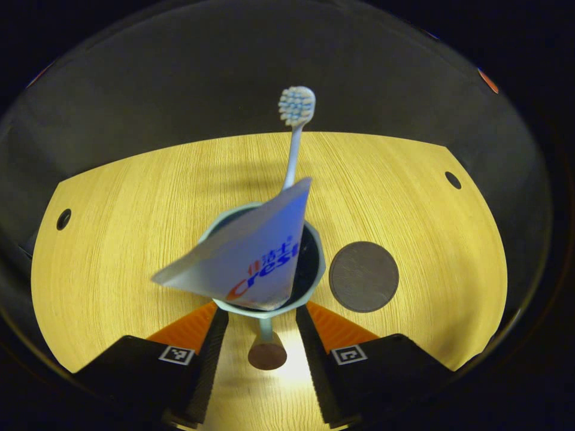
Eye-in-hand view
What's the depth to the surface at [206, 80] in inches? Digits only. -> 7.6
Tell me the distance between the camera and the surface at [188, 96]. Use inches. Digits only. -> 8.2
distance from camera to the surface at [191, 141] in inches? Digits only. -> 11.7
When you look at this photo, can you tell me which of the two, the surface at [175, 187] or the surface at [275, 160], is positioned farther away from the camera that took it? -> surface at [275, 160]
